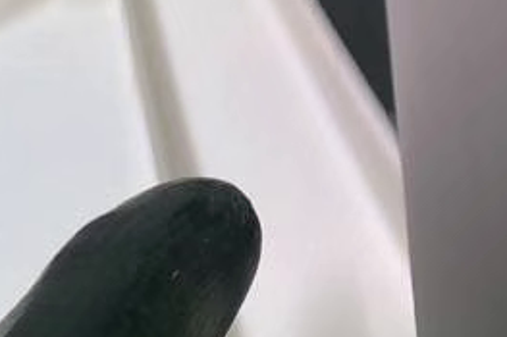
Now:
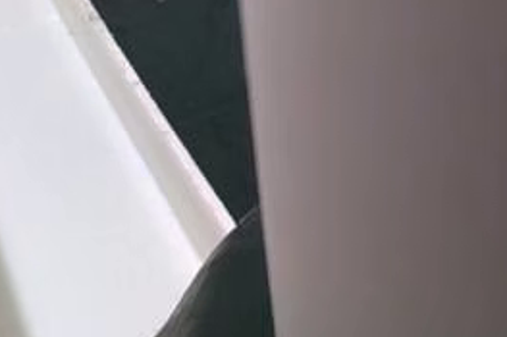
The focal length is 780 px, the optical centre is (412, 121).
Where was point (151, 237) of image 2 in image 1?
[321, 146]
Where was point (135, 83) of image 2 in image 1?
[315, 10]
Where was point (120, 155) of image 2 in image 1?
[298, 75]
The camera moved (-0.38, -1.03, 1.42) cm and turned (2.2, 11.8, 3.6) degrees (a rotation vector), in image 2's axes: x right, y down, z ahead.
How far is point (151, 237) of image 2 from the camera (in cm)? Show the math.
Match in image 1: (321, 146)
Lens distortion: small
Without the rotation = (321, 146) rotated by (-2.2, -11.8, -3.6) degrees = (154, 189)
Shift in y = 189 - 237 = -48 px
Pixels from centre = 189 - 121 = 68 px
Depth = (focal length * move down - pixels from centre * move ahead) / shift = (780 * (-1.03) - 68 * 1.42) / (-48) = (-803.4 - 96.56) / (-48) = -899.96 / (-48) = 18.7 cm
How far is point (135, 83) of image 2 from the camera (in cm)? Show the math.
Match in image 1: (315, 10)
Lens distortion: small
Without the rotation = (315, 10) rotated by (-2.2, -11.8, -3.6) degrees = (140, 48)
Shift in y = 48 - 83 = -35 px
Pixels from centre = 48 - 121 = -73 px
Depth = (focal length * move down - pixels from centre * move ahead) / shift = (780 * (-1.03) - (-73) * 1.42) / (-35) = (-803.4 - (-103.66)) / (-35) = -699.74 / (-35) = 20.0 cm
